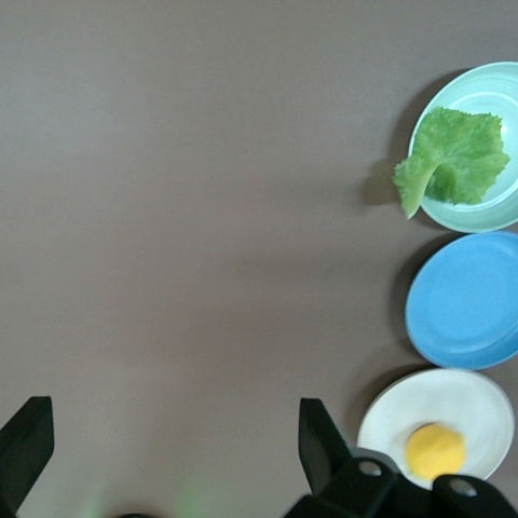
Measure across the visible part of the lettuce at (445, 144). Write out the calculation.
Real span ≈ 11.7 cm
Endpoints: (438, 108), (458, 202)
Span in pixels = √((458 - 438)² + (202 - 108)²) = 96 px
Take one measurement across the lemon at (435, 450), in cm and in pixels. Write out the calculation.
Real span ≈ 8.7 cm
Endpoints: (406, 460), (464, 441)
Span in pixels = √((464 - 406)² + (460 - 441)²) = 61 px
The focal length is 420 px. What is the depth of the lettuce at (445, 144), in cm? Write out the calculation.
Depth = focal length · real span / span in pixels = 420 · 11.7 / 96 = 51.2 cm
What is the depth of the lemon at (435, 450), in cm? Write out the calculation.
Depth = focal length · real span / span in pixels = 420 · 8.7 / 61 = 59.9 cm
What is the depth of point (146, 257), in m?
0.558
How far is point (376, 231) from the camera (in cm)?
55.4
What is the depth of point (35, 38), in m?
0.484
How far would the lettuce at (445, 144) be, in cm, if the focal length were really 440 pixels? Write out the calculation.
Depth = focal length · real span / span in pixels = 440 · 11.7 / 96 = 53.6 cm
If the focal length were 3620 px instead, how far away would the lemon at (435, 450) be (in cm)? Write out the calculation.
Depth = focal length · real span / span in pixels = 3620 · 8.7 / 61 = 516.3 cm
